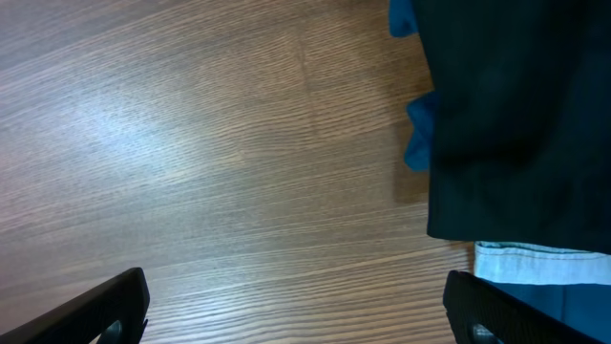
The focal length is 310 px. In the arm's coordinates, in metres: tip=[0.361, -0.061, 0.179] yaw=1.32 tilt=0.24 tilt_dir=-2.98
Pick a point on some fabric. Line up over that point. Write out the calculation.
Fabric: at (518, 263)
Going straight down, the gripper lands at: (324, 167)
Gap right in the picture ≈ 0.154 m
Gap up in the picture ≈ -0.064 m
Picture right, in the arm's axes = (cos(yaw), sin(yaw)) = (cos(1.32), sin(1.32)) = (0.248, 0.969)
Picture up, in the arm's axes = (-sin(yaw), cos(yaw)) = (-0.969, 0.248)
Move = gap right * picture right + gap up * picture up = 0.154 * (0.248, 0.969) + (-0.064) * (-0.969, 0.248) = (0.100, 0.133) m
Goal = tip + move = (0.361, -0.061) + (0.100, 0.133) = (0.461, 0.072) m
Distance to move = sqrt(0.100^2 + 0.133^2) = 0.166 m
Lined up before the move (within 0.02 m)? 0.166 >= 0.02, so no
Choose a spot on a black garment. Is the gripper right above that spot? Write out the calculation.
Black garment: at (518, 52)
Going straight down, the gripper lands at: (324, 167)
Gap right in the picture ≈ 0.108 m
Gap up in the picture ≈ 0.085 m
Picture right, in the arm's axes = (cos(yaw), sin(yaw)) = (cos(1.32), sin(1.32)) = (0.248, 0.969)
Picture up, in the arm's axes = (-sin(yaw), cos(yaw)) = (-0.969, 0.248)
Move = gap right * picture right + gap up * picture up = 0.108 * (0.248, 0.969) + 0.085 * (-0.969, 0.248) = (-0.056, 0.126) m
Goal = tip + move = (0.361, -0.061) + (-0.056, 0.126) = (0.305, 0.065) m
Distance to move = sqrt((-0.056)^2 + 0.126^2) = 0.138 m
Lined up (within 0.02 m)? 0.138 >= 0.02, so no
